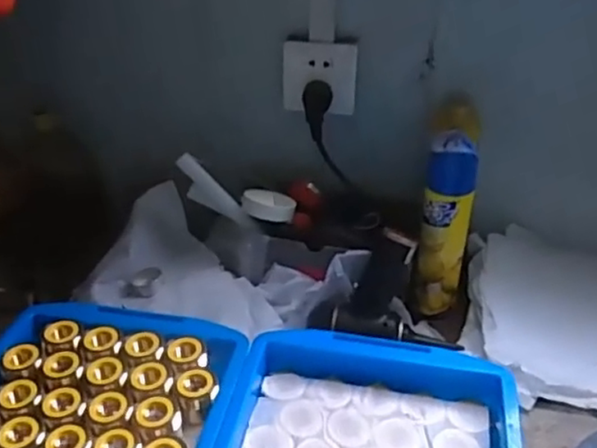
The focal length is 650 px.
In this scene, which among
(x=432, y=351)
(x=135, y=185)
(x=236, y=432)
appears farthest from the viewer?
(x=135, y=185)

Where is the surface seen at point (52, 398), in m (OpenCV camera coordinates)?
(-0.217, 0.154, 0.564)

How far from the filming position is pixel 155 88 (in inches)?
33.32

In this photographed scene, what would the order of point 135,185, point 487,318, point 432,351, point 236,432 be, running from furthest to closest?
1. point 135,185
2. point 487,318
3. point 432,351
4. point 236,432

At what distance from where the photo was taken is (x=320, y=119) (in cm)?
76.9

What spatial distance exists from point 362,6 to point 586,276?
0.423 metres

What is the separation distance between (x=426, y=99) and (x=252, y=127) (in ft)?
0.769

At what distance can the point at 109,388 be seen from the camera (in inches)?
23.27

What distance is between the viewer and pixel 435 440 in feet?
1.878

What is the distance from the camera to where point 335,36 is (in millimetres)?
729

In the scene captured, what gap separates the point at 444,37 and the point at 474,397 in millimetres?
383

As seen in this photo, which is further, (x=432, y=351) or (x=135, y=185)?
(x=135, y=185)

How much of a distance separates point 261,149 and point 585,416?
1.614ft

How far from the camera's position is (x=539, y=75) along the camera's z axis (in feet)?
2.470

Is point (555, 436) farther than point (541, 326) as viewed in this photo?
No

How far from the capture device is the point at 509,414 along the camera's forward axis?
1.839 ft

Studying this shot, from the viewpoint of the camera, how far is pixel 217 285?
0.773 metres

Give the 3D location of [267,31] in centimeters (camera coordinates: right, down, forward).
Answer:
(-3.7, -22.9, 77.2)

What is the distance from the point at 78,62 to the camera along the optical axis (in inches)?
31.82

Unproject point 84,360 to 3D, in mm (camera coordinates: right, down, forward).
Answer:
(-204, 130, 611)

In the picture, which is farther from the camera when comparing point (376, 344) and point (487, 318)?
point (487, 318)

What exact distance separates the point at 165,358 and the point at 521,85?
501 mm

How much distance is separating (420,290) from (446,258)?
2.29 inches
